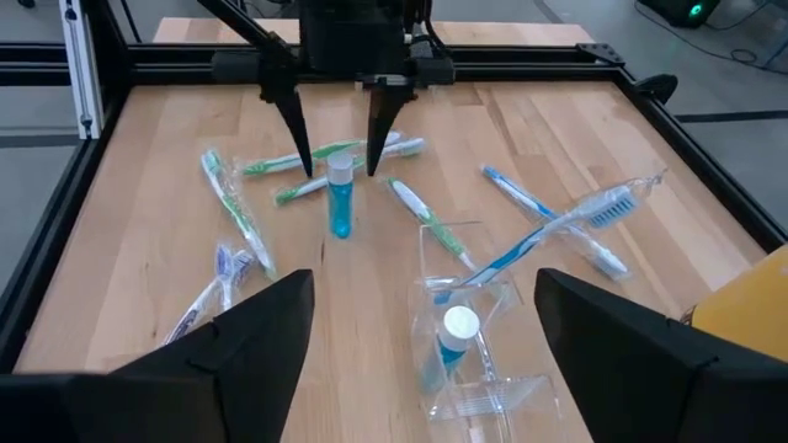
**Question:** For reaching the cap at (x=339, y=166), does the blue toothbrush at (x=541, y=240) go up or down in the picture? Answer in JSON.
**Answer:** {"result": "up"}

**Question:** If I nudge the gripper to the left, will it move away from the blue toothbrush at (x=541, y=240)? Answer in JSON.
**Answer:** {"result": true}

**Question:** Name the horizontal side of the gripper, as seen in the picture, where the cap at (x=339, y=166) is. Answer in JSON.
**Answer:** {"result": "left"}

